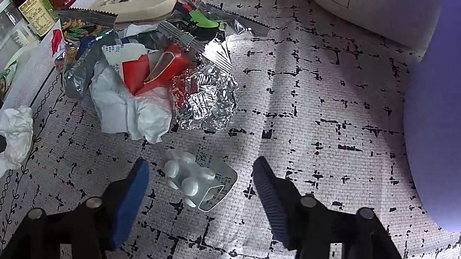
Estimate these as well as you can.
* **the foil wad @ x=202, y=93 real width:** 4.4 cm
